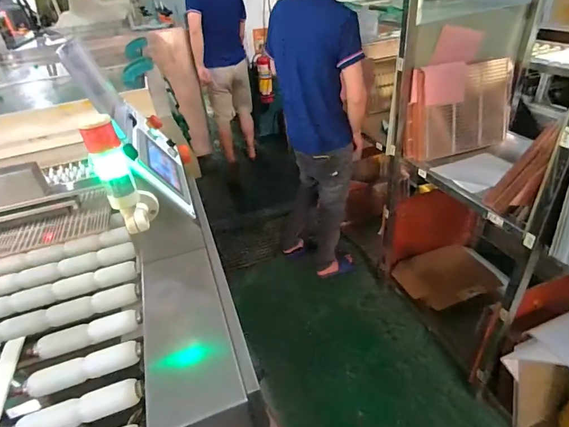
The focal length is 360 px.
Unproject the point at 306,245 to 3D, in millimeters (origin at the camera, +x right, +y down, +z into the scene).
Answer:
(142, 199, 2248)

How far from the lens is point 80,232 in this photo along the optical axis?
105.1 cm

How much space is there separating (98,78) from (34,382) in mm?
632

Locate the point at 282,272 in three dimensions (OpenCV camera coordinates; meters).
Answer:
(-0.013, 0.372, 2.250)

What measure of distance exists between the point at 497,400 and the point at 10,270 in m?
1.68

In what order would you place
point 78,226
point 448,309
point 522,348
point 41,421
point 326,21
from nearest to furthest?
point 41,421
point 78,226
point 522,348
point 326,21
point 448,309

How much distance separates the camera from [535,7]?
4.624 ft

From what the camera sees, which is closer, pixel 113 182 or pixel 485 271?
pixel 113 182

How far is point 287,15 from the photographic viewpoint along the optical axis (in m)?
1.43

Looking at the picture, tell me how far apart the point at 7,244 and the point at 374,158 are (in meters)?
2.03

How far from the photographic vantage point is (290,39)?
1460mm

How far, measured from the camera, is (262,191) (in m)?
2.91

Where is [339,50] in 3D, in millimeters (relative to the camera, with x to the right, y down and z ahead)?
(215, -633, 1395)

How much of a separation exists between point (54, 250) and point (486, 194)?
4.288ft

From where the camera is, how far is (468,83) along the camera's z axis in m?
1.51

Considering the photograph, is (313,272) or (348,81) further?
(313,272)

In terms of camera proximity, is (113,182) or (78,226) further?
(78,226)

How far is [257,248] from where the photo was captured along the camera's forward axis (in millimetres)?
2427

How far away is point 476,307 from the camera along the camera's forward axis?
5.442 ft

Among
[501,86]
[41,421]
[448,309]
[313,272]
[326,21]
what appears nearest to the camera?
[41,421]

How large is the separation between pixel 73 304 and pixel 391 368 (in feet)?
4.52

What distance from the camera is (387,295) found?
1.91m

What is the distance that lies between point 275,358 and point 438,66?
1662 mm
